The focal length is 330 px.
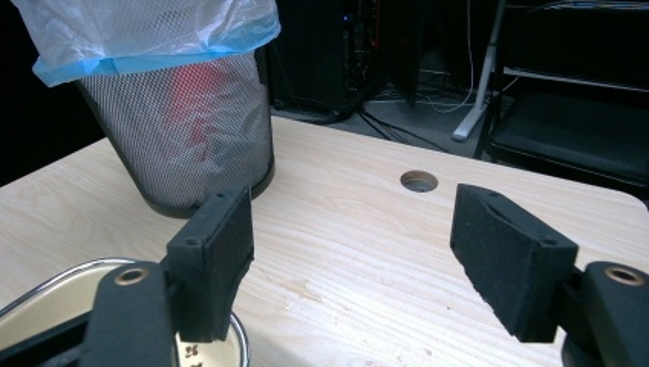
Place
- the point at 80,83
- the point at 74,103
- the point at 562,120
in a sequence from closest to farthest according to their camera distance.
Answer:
the point at 80,83 → the point at 562,120 → the point at 74,103

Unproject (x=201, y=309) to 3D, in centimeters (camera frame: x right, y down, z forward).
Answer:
(-2.5, 2.6, 6.8)

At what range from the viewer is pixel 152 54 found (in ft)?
0.90

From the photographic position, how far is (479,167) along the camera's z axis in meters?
0.47

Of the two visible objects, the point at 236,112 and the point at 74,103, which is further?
the point at 74,103

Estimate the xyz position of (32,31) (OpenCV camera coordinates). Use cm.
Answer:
(-24.6, -12.8, 27.9)

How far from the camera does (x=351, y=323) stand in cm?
29.1

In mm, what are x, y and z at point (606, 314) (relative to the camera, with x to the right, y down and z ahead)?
(46, 21, 53)

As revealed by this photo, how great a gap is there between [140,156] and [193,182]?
62 millimetres

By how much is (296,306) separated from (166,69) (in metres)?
0.24

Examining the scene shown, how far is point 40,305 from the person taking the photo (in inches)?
7.20

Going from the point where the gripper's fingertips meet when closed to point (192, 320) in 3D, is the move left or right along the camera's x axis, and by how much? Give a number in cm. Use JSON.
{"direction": "left", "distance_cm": 3.6}

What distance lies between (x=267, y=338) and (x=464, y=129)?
1700mm

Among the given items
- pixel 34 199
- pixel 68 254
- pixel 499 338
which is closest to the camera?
pixel 499 338

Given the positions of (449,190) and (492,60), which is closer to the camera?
(449,190)

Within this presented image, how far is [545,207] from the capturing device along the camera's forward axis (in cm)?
39.5

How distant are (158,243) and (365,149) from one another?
31.7cm

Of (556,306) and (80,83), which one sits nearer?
(556,306)

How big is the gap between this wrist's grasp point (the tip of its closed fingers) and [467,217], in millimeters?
37

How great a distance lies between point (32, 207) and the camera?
0.46 meters

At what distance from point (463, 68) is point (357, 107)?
0.69 m

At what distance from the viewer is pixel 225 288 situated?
3.02 inches

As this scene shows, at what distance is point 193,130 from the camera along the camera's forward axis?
1.132 ft

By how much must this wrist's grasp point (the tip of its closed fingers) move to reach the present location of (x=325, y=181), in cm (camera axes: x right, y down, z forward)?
(-0.7, -0.9, 34.8)

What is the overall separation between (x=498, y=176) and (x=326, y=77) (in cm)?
156.9

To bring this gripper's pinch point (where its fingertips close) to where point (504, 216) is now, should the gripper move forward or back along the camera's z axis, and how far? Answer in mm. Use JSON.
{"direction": "back", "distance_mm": 35}

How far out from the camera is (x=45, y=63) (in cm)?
29.5
